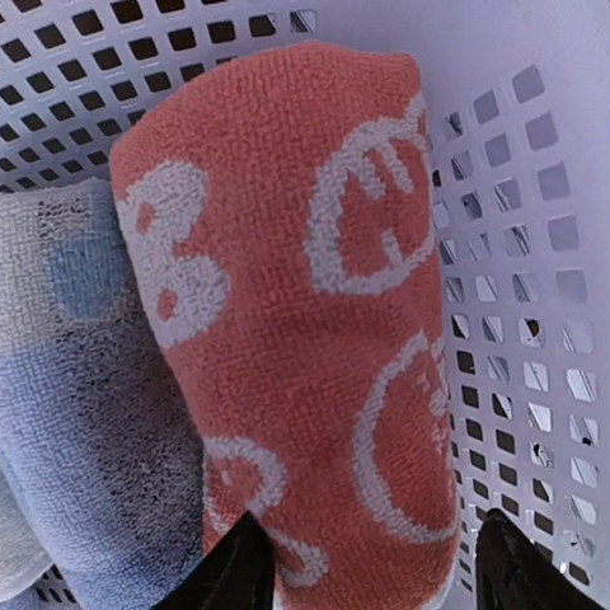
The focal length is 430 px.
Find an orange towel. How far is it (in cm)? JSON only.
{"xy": [272, 187], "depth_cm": 7.5}
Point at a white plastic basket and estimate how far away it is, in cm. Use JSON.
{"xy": [559, 221], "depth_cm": 7.7}
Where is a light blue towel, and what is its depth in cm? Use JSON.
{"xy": [76, 397], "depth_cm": 8.5}
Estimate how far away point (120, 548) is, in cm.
8.8
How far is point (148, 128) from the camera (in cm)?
7.6
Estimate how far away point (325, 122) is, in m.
0.077
